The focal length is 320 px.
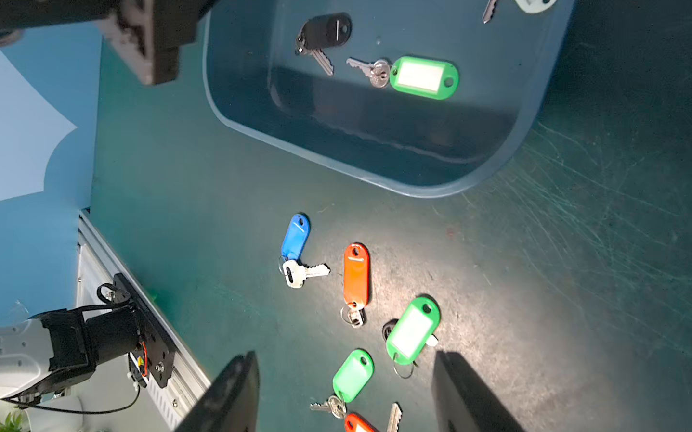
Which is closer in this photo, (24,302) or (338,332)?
(338,332)

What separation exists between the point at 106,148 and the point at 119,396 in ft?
1.35

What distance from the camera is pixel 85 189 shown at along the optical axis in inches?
24.31

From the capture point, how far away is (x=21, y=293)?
2.039 feet

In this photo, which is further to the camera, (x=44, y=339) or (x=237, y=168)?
(x=44, y=339)

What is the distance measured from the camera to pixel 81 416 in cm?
69.5

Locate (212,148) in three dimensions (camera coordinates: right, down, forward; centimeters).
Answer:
(-15.5, -7.3, 36.6)

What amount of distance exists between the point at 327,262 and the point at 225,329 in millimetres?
177

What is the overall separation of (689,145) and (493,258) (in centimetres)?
10.1

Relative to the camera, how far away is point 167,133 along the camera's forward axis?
0.42 m

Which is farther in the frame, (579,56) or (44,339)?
(44,339)

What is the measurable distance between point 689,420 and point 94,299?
0.80 meters

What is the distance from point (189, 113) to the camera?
389mm

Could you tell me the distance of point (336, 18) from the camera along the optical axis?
0.818 feet

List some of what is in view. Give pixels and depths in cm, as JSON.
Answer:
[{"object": "plain green key", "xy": [353, 375], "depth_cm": 27.3}, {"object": "blue-tagged key", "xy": [295, 238], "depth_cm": 29.8}, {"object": "green labelled key", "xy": [412, 329], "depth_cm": 23.3}, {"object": "orange-tagged key", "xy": [357, 275], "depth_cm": 26.1}]

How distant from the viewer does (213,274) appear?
38.3 cm

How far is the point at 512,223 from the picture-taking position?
0.648 feet

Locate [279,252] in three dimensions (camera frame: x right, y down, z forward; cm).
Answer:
(-6.5, 3.2, 31.5)
